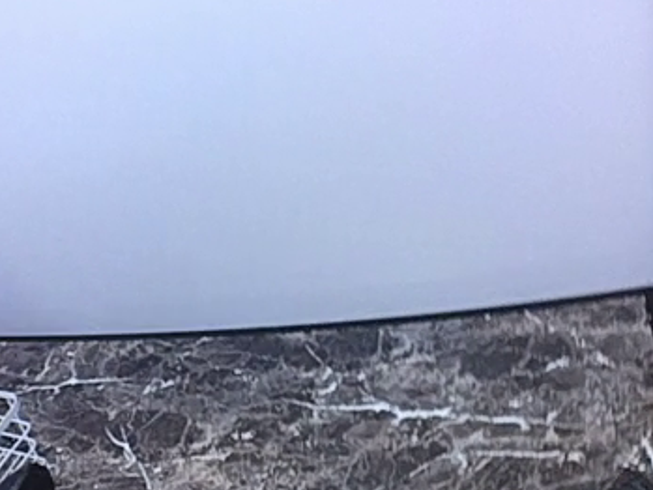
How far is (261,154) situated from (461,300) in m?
0.304

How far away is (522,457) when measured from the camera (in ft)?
1.864

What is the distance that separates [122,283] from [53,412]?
20.7 centimetres

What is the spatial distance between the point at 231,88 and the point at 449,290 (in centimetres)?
35.6

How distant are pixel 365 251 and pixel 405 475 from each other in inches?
11.01

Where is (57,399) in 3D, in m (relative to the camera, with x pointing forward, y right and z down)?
(0.813, -0.368, 0.217)

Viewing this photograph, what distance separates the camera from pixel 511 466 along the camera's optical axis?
563mm

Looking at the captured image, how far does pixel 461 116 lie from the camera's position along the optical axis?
0.648 metres

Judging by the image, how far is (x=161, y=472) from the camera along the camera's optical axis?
26.19 inches

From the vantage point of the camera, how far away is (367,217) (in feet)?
2.426

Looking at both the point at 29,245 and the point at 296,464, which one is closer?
the point at 296,464

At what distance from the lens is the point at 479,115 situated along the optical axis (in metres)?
0.643

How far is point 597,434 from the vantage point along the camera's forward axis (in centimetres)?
56.1

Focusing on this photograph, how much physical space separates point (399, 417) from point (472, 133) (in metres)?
0.308

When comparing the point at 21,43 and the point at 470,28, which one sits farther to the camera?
the point at 21,43

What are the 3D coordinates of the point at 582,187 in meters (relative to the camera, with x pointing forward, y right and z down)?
(0.670, 0.284, -0.060)

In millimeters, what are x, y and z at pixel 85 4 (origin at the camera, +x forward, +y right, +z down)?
(642, -270, -263)

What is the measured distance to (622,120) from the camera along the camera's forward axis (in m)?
0.616

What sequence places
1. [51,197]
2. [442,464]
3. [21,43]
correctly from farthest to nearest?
[51,197]
[21,43]
[442,464]

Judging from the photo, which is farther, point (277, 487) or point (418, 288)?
point (418, 288)

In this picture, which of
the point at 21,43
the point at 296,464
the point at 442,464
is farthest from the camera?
the point at 21,43

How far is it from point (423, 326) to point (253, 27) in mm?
396

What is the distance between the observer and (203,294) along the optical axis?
85.5 centimetres
